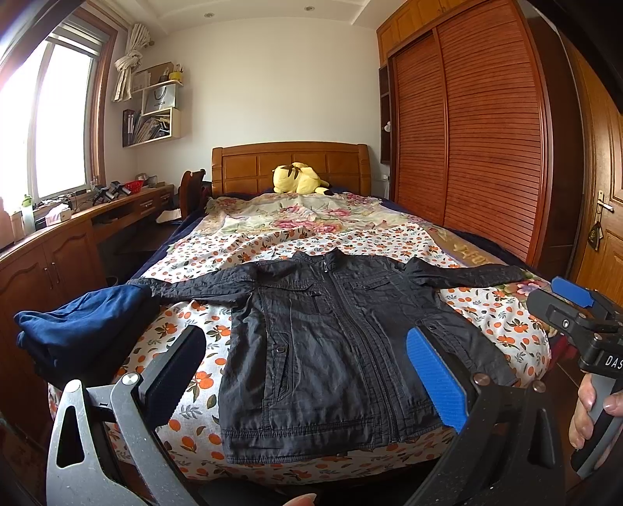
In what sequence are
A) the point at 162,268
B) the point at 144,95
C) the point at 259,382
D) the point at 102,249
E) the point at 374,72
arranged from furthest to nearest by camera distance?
1. the point at 374,72
2. the point at 144,95
3. the point at 102,249
4. the point at 162,268
5. the point at 259,382

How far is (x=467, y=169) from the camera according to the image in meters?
0.975

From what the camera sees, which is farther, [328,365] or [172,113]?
[172,113]

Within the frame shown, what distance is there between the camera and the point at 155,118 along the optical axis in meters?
1.521

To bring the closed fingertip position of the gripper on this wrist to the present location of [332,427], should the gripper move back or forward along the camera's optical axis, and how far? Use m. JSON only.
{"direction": "forward", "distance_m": 0.132}

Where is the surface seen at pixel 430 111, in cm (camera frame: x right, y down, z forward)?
(76.8, -92.4, 112.3)

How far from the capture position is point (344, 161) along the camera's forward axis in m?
1.980

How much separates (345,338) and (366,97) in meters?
2.177

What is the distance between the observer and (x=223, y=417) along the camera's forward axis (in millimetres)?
265

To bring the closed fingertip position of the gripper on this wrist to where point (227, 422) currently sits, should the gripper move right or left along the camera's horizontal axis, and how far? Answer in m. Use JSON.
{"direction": "left", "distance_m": 0.104}

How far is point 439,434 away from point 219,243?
3.364 ft

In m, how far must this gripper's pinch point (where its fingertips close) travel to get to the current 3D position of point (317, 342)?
0.308

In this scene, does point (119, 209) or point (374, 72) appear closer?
point (119, 209)

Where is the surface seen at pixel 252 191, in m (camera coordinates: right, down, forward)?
(-0.453, -0.592, 1.940)

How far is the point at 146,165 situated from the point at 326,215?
70.97 inches

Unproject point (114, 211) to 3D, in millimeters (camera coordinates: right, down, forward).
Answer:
(-1194, -316, 1125)

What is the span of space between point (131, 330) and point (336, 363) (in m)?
0.422

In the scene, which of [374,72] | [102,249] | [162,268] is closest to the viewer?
[162,268]

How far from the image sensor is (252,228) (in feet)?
4.015

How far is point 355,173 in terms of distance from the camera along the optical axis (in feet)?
6.624

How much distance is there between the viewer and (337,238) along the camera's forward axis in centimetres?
100.3

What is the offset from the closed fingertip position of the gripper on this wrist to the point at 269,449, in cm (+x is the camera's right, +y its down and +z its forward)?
(-4.6, 20.6, 10.7)

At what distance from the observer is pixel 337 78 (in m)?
1.678

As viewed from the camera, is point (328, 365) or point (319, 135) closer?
point (328, 365)

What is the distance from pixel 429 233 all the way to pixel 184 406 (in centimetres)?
107.3

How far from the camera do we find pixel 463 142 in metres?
0.944

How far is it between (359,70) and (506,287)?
2137 millimetres
